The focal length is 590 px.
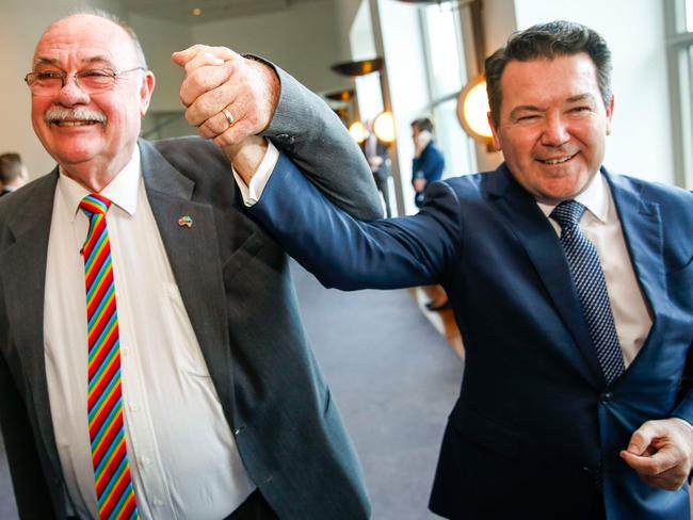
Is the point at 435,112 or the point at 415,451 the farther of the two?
the point at 435,112

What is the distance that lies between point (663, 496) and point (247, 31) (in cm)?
1500

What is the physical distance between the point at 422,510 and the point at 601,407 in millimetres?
1709

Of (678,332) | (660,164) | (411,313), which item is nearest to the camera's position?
(678,332)

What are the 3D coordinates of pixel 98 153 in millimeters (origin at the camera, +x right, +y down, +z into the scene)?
(-541, -232, 1293)

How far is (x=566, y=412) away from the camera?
1185 millimetres

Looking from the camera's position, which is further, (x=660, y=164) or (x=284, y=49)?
(x=284, y=49)

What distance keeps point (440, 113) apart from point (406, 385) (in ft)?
16.6

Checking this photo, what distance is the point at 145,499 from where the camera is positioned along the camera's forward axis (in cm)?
131

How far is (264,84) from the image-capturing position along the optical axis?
97 centimetres

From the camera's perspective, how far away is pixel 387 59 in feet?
25.5

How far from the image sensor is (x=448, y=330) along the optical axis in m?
5.07

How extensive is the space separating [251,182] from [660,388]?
36.1 inches

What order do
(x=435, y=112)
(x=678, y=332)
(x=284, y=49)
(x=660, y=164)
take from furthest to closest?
(x=284, y=49) → (x=435, y=112) → (x=660, y=164) → (x=678, y=332)

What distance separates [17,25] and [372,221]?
29.9 feet

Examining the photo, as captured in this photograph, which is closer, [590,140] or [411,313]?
[590,140]

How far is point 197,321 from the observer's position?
1.25 m

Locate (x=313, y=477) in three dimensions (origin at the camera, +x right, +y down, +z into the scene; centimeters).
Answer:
(-8, 51, 137)

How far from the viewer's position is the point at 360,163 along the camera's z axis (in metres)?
1.16

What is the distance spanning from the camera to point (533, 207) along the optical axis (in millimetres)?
1261

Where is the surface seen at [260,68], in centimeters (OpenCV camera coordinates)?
(-14, -32, 98)

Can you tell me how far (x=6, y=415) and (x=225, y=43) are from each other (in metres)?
14.4

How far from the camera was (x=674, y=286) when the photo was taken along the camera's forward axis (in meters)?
1.22
